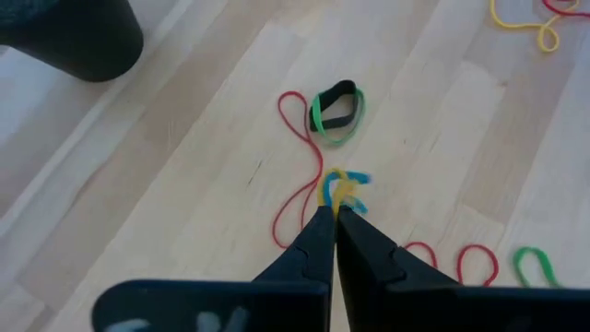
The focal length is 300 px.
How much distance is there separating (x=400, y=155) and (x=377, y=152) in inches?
0.80

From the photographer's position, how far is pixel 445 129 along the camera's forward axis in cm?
26.9

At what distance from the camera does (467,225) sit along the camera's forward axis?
0.248m

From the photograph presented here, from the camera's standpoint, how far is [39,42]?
0.686 ft

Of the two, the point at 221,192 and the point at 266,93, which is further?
the point at 266,93

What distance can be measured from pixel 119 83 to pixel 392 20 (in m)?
0.275

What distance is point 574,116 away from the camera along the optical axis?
0.271 m

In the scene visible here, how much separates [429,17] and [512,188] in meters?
0.182

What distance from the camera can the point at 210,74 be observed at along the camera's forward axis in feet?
0.937

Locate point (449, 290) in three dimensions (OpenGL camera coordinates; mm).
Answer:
(18, -15, -36)

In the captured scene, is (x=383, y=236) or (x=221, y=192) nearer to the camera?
(x=383, y=236)

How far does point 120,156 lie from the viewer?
0.876 feet

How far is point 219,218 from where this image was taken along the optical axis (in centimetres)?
25.2

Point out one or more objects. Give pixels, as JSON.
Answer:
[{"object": "thin red band", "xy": [320, 166]}]

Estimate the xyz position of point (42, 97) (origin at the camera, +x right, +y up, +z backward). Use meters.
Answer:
(-0.243, 0.069, -0.282)

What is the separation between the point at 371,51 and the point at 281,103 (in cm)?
10.3

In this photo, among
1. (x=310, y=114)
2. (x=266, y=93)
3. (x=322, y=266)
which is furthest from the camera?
(x=266, y=93)

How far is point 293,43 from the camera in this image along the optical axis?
293 millimetres
